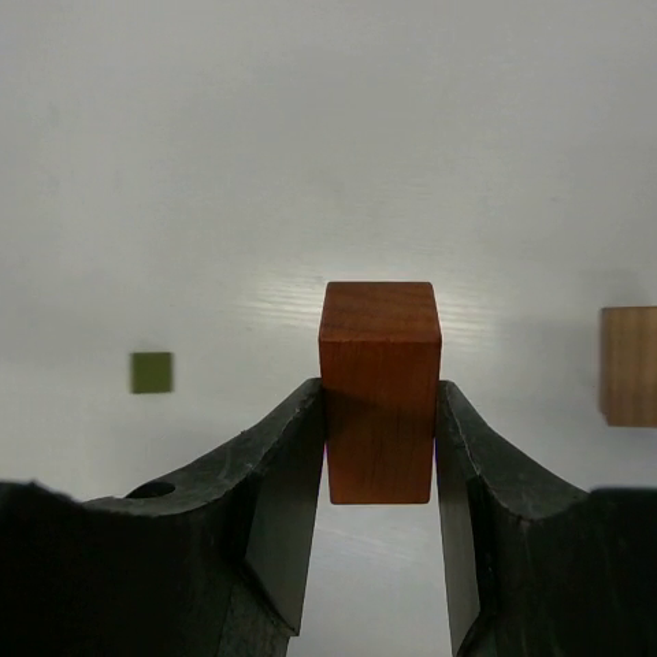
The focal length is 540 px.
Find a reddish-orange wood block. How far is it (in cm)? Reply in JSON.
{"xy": [381, 327], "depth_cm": 13.2}
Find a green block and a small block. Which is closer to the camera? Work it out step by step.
Green block: at (149, 366), depth ≈ 38.4 cm
Small block: at (637, 334), depth ≈ 26.3 cm
Compare the depths: 26.3 < 38.4
Answer: small block
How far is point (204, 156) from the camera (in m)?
0.375
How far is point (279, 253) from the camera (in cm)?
36.1
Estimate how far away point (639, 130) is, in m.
0.304
